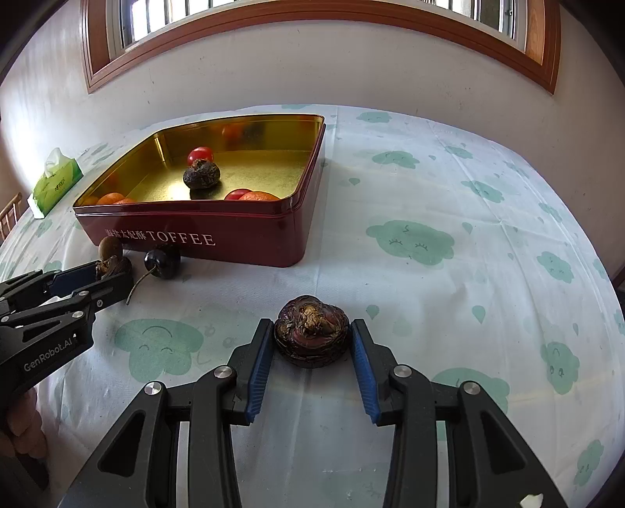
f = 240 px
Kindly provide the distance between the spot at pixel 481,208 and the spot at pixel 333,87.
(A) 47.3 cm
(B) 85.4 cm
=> (A) 47.3 cm
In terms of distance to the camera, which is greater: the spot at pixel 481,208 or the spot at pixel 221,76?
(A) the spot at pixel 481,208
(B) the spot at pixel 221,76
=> (B) the spot at pixel 221,76
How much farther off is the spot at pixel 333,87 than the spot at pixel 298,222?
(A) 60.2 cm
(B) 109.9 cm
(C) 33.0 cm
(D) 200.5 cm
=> (C) 33.0 cm
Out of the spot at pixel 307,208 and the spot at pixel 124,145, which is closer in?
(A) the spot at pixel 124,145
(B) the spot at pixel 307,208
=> (B) the spot at pixel 307,208
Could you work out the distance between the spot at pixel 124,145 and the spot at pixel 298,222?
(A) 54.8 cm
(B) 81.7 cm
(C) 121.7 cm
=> (A) 54.8 cm
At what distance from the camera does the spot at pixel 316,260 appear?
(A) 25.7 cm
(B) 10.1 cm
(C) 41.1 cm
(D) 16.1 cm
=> (D) 16.1 cm
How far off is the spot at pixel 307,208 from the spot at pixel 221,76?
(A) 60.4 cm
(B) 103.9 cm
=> (A) 60.4 cm
